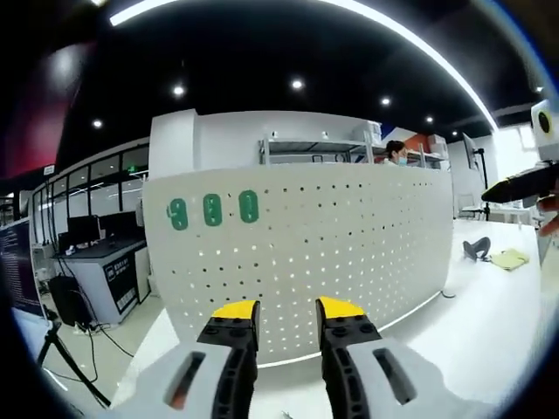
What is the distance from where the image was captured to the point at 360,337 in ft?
0.198

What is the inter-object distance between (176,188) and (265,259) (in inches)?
6.51

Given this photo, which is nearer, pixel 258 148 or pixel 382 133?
pixel 258 148

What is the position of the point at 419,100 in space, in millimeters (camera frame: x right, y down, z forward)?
(2732, -2278, 2434)

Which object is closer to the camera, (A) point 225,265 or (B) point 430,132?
(A) point 225,265

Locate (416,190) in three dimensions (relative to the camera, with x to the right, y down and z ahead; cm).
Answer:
(28.4, -4.9, 32.2)

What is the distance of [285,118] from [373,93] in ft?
5.598

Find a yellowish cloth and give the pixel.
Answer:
(509, 259)

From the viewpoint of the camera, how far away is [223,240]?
9.72 inches

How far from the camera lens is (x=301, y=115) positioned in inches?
110.87

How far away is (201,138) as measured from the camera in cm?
247.0

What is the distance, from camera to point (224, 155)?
8.417ft

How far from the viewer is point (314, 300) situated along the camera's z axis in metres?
0.283

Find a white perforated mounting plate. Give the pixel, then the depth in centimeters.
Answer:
(349, 253), 29.1 centimeters

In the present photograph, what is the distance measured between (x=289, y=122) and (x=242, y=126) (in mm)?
769

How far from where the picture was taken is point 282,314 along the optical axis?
272 millimetres

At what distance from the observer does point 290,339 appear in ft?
0.915

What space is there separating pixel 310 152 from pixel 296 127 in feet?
1.651

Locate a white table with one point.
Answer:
(489, 332)

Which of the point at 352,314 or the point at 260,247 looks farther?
the point at 260,247
